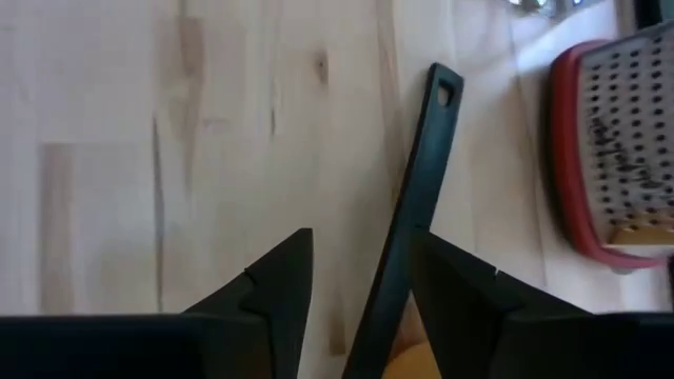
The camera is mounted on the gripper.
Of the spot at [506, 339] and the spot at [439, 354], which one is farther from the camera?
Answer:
The spot at [439, 354]
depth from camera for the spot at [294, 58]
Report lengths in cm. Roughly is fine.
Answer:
18 cm
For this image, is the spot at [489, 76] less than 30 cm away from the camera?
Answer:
Yes
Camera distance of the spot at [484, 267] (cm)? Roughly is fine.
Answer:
8 cm
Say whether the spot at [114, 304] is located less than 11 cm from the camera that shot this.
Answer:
No
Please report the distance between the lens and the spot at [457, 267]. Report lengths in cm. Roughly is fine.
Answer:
7 cm
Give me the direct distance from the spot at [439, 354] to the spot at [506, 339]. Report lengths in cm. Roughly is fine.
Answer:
3 cm
